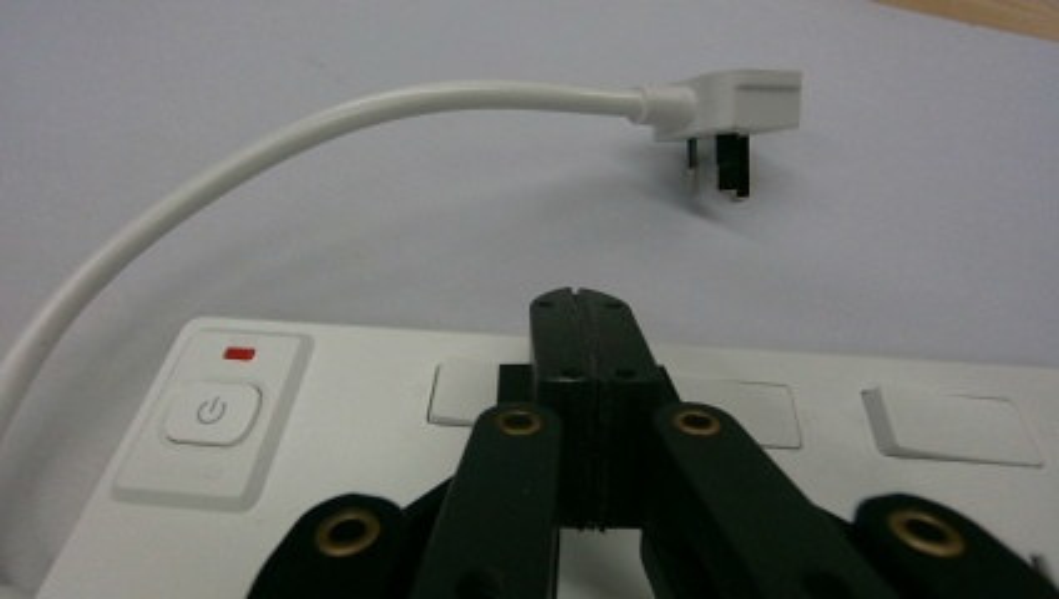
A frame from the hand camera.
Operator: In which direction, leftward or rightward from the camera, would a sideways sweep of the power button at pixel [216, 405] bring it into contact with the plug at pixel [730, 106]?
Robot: rightward
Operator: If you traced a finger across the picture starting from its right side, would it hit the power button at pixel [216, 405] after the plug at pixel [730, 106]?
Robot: yes
